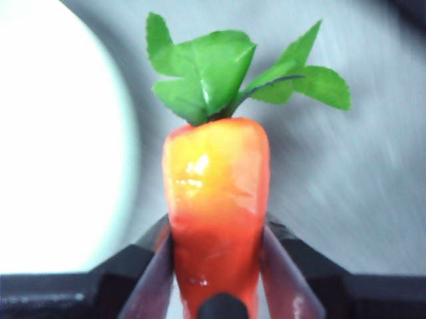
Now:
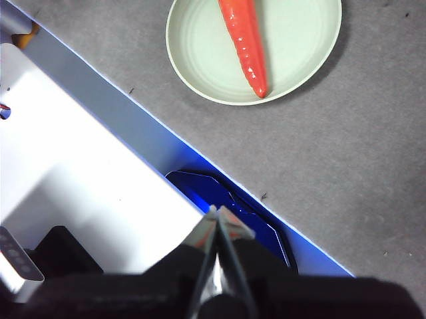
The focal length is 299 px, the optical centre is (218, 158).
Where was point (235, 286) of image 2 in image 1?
on the gripper
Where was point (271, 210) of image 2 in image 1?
out of view
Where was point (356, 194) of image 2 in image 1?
out of view
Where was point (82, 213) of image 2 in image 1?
out of view
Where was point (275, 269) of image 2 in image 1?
on the gripper
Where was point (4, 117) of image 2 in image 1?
out of view
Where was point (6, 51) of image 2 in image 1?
out of view
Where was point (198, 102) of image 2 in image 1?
out of view
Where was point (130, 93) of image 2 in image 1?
out of view
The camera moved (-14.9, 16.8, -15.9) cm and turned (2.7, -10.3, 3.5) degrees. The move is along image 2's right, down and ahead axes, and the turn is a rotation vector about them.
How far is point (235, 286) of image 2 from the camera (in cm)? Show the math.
Same point in image 1: it moves with the camera, so can't triangulate
Depth by eye ~ 8.9 cm
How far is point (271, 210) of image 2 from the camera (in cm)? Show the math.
Same point in image 1: out of view, so can't triangulate
Depth by eye ~ 32.2 cm
